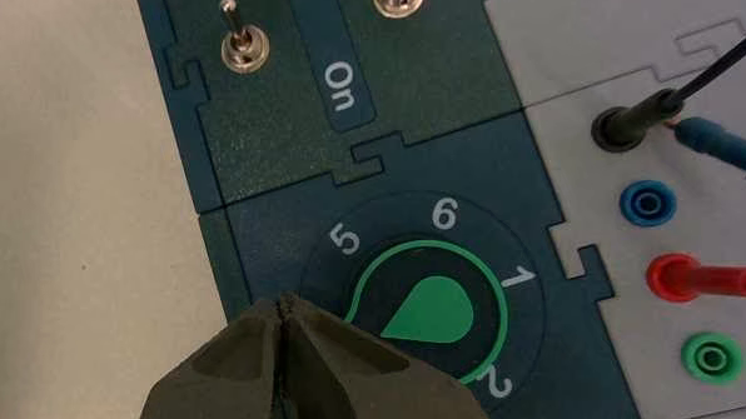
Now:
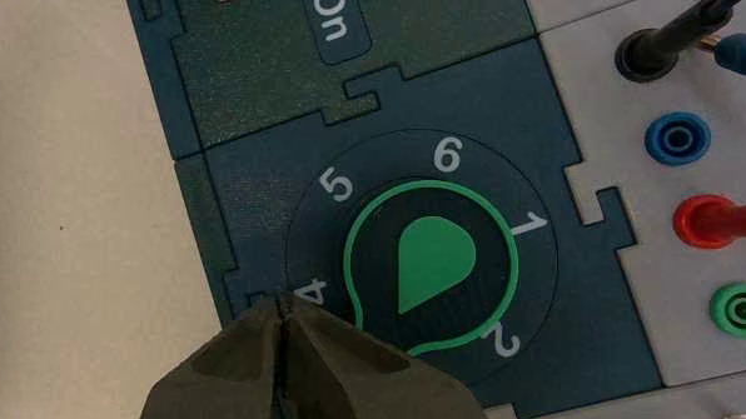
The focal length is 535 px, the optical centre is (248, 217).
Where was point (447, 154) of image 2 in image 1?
[444, 213]
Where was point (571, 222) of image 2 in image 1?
[556, 275]
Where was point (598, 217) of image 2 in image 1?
[580, 271]
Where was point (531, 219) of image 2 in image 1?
[520, 272]
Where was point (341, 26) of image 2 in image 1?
[349, 98]
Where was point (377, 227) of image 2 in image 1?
[382, 280]
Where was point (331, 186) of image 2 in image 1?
[340, 241]
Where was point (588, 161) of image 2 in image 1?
[570, 222]
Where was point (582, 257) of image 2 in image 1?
[566, 307]
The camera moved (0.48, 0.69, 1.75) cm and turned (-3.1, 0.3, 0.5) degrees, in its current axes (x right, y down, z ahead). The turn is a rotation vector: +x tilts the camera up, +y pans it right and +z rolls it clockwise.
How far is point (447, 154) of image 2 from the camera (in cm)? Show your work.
Same point in image 1: (444, 213)
Lens distortion: small
Without the rotation = (444, 213) rotated by (3.1, -0.3, -0.5) degrees = (441, 182)
Shift in y = 182 - 154 = 28 px
Pixels from centre = 182 - 217 = -35 px
Depth = (focal length * move down - pixels from centre * move ahead) / shift = (535 * 0.69 - (-35) * 1.75) / 28 = (369.15 - (-61.25)) / 28 = 430.4 / 28 = 15.4 cm
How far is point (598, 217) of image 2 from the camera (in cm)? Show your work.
Same point in image 1: (580, 271)
Lens distortion: small
Without the rotation = (580, 271) rotated by (3.1, -0.3, -0.5) degrees = (575, 239)
Shift in x = 575 - 598 = -23 px
Pixels from centre = 575 - 248 = 327 px
Depth = (focal length * move right - pixels from centre * move ahead) / shift = (535 * 0.48 - 327 * 1.75) / (-23) = (256.8 - 572.25) / (-23) = -315.45 / (-23) = 13.7 cm
